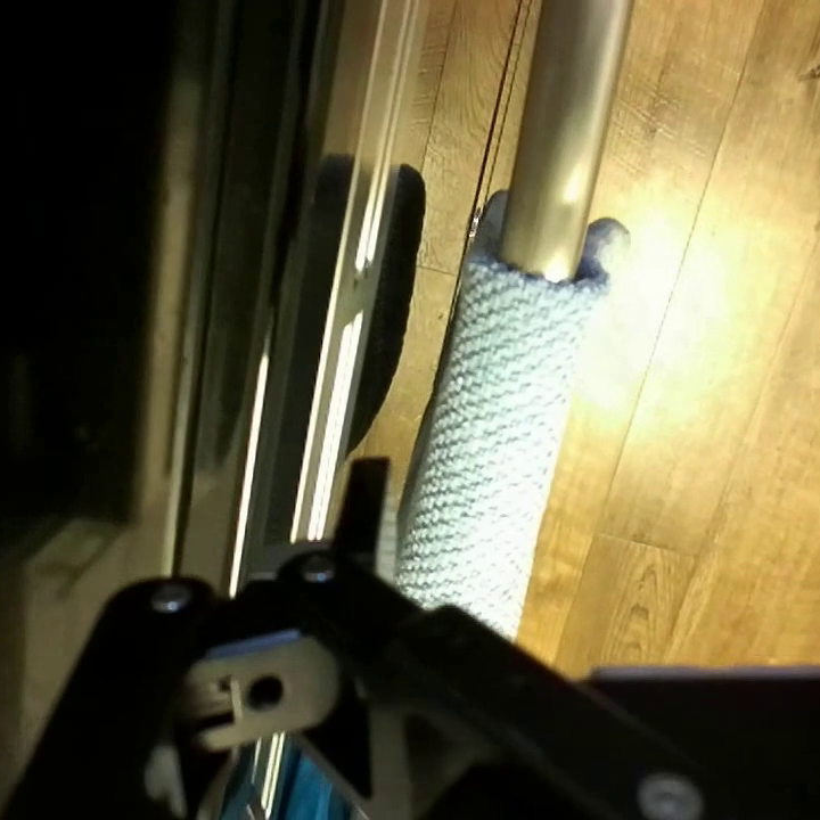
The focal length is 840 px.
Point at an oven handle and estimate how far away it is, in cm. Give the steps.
Location: (566, 125)
Edge pixels: (521, 127), (604, 142)
Apparent span = sqrt((604 - 521)^2 + (142 - 127)^2) = 84 px
Actual span: about 2.2 cm
Distance = focal length * actual span / apparent span = 840 * 2.2 / 84 = 22.0 cm
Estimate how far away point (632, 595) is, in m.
1.243
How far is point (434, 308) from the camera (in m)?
1.118
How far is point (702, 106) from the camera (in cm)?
99.5
